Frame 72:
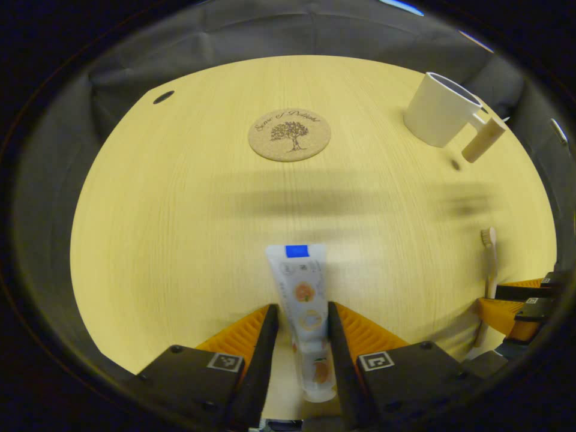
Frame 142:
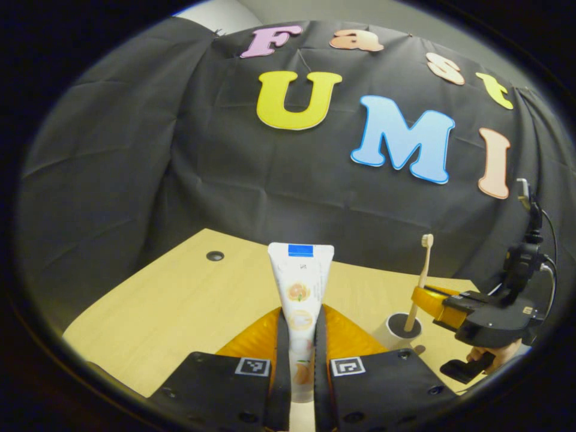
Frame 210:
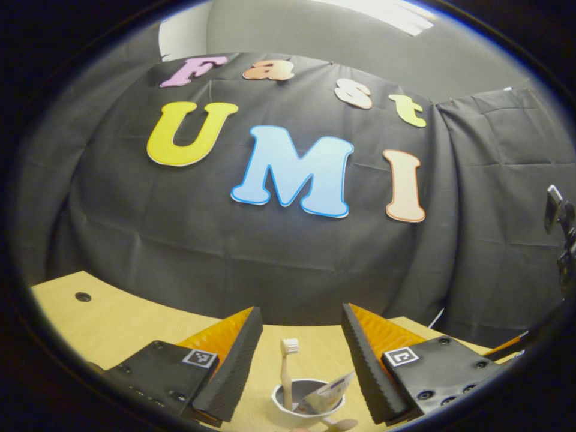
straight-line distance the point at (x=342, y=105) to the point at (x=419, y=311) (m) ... 1.233
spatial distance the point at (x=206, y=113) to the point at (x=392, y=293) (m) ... 1.209
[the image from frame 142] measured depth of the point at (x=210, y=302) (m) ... 0.376
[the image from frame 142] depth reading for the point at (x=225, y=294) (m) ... 0.415
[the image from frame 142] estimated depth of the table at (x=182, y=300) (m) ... 0.354
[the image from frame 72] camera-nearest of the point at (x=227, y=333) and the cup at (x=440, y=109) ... point at (x=227, y=333)
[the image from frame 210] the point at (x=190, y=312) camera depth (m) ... 0.549
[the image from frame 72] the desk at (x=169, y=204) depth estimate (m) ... 0.173
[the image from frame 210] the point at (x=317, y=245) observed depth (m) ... 0.671
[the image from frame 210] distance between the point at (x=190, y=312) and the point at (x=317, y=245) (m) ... 0.551
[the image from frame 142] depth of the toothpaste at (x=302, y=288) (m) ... 0.105
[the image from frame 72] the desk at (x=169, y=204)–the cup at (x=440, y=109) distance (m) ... 0.325
